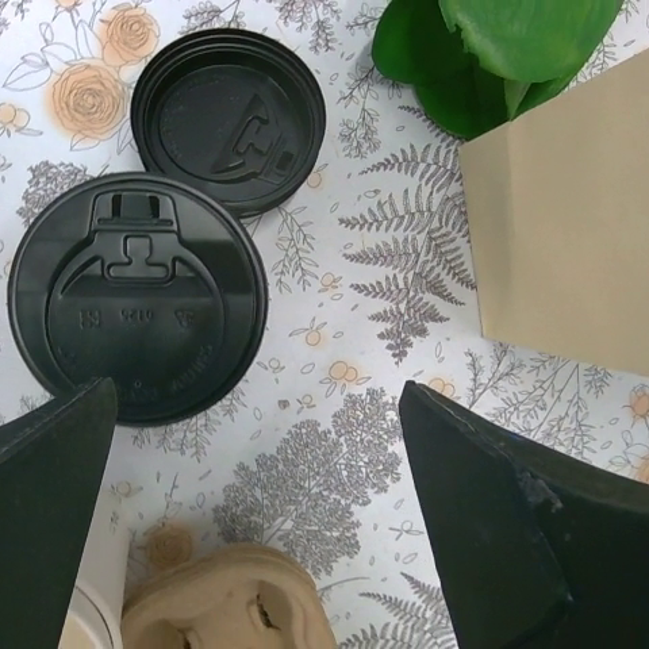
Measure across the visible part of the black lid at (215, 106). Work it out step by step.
Physical size ~ 9.2 cm
Opposite edges: (143, 70), (315, 158)
Size in pixels = sqrt((315 - 143)**2 + (158 - 70)**2) = 193 px
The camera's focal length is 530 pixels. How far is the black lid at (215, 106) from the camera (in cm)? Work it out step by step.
Distance = focal length * physical size / size in pixels = 530 * 9.2 / 193 = 25.3 cm
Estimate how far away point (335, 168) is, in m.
0.29
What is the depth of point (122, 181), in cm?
17.9
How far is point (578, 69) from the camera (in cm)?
25.3
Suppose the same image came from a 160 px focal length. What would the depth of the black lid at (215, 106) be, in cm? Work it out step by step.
Distance = focal length * physical size / size in pixels = 160 * 9.2 / 193 = 7.6 cm
